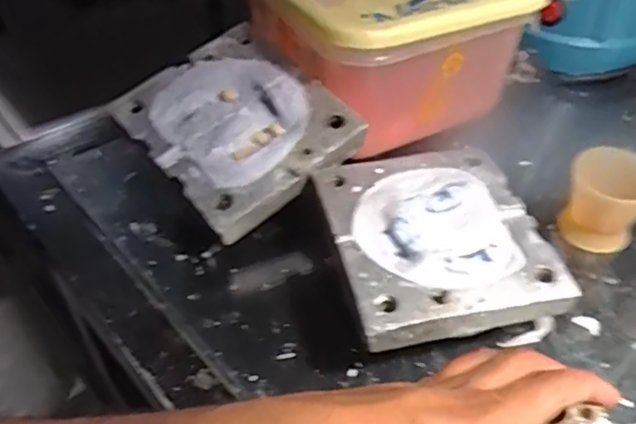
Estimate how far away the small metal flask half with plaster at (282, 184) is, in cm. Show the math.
Edges: (157, 73), (278, 212)
Physical size ≈ 11.6 cm
Size in the image = √((278 − 157)² + (212 − 73)²) = 184 px
Focal length ≈ 620 px
Distance = focal length × physical size ÷ size in the image = 620 × 11.6 ÷ 184 = 39.1 cm
